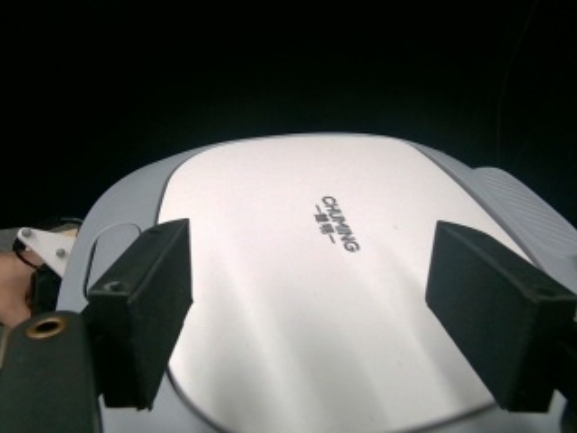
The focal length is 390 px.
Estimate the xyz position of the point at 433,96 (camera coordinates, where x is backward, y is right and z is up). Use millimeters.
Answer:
(-1434, 523, 433)

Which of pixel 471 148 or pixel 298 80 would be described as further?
pixel 471 148

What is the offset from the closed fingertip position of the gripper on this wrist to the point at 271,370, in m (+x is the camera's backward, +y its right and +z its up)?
(-0.012, -0.009, -0.043)

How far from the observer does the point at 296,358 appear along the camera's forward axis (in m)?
0.129

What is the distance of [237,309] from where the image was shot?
0.466 ft

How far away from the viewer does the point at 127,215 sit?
17.7 cm

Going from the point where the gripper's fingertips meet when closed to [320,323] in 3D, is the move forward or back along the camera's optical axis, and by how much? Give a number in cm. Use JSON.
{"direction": "forward", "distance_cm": 2.6}

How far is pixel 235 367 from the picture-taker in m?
0.125

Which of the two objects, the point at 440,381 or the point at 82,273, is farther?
the point at 82,273

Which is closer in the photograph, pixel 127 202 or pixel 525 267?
pixel 525 267

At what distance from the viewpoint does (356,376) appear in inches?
4.94

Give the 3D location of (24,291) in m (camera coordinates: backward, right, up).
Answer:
(-0.352, -0.246, -0.070)

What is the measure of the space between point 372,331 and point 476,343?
58mm

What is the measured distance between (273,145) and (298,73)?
103.9 centimetres

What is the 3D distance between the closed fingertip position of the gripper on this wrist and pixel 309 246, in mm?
55

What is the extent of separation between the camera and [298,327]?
13.7 centimetres

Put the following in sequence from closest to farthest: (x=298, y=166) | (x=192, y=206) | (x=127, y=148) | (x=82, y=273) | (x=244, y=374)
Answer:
(x=244, y=374), (x=82, y=273), (x=192, y=206), (x=298, y=166), (x=127, y=148)

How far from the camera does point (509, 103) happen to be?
4.691ft

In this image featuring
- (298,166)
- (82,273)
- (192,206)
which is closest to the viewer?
(82,273)

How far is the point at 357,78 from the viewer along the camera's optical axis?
4.192 ft

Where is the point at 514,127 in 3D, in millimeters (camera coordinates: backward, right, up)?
(-1452, 820, 325)

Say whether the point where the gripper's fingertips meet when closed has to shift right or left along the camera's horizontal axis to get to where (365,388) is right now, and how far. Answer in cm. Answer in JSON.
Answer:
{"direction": "right", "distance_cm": 2.0}

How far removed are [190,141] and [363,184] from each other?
1079 millimetres

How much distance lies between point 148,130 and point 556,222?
1.119m

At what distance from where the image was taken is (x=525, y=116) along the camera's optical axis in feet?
4.614

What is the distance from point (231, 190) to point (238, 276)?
55 millimetres
